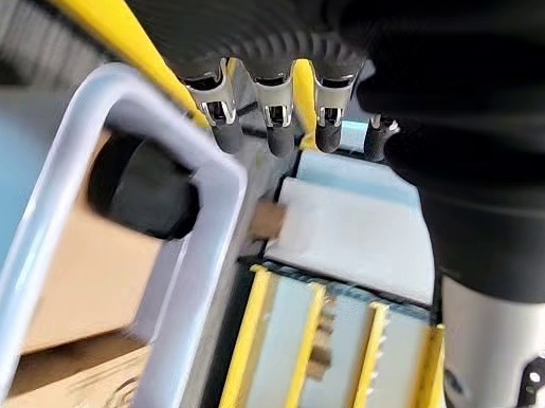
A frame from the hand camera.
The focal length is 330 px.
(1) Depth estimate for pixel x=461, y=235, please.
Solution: 5.9 centimetres
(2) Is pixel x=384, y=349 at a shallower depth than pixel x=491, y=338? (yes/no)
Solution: no
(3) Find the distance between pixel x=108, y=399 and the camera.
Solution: 44.2 centimetres
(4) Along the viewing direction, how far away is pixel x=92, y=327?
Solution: 43.8 centimetres
